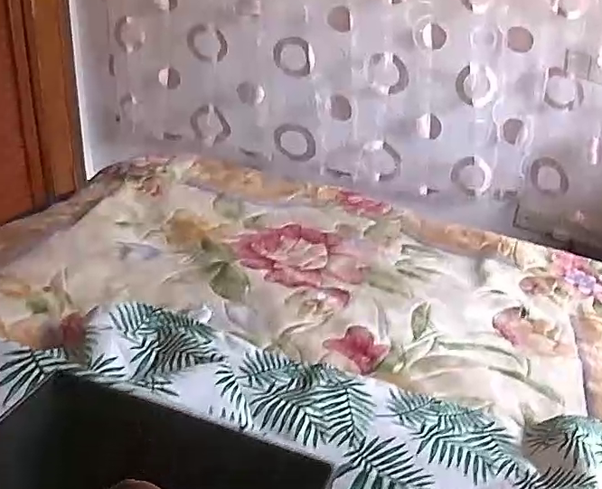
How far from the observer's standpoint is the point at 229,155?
2.145m

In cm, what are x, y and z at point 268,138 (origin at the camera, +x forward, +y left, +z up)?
(208.4, 10.9, 39.8)

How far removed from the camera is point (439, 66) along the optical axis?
5.974 ft

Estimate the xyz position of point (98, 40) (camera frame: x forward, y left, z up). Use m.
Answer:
(2.052, 0.743, 0.859)

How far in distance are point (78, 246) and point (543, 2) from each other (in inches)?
64.68

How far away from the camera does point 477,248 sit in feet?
3.991

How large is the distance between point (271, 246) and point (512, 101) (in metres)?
1.178

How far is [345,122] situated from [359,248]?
951 millimetres

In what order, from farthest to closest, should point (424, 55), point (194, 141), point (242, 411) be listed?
1. point (194, 141)
2. point (424, 55)
3. point (242, 411)

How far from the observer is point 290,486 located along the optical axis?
0.188 m

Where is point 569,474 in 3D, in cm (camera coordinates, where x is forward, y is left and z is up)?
(56.0, -33.2, -23.6)

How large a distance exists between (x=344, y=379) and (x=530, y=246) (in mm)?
739

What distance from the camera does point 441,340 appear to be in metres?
0.876

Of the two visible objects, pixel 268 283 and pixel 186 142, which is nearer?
pixel 268 283

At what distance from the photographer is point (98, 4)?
1987 millimetres

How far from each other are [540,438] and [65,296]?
28.85 inches

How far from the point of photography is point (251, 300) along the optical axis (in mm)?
905

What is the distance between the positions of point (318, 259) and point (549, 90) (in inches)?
47.92

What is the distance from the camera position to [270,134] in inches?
81.48

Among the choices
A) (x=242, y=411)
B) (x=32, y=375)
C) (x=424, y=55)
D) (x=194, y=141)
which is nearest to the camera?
(x=32, y=375)

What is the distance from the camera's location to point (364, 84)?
191.1cm

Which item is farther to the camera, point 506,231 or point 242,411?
point 506,231

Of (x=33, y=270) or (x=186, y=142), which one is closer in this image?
(x=33, y=270)
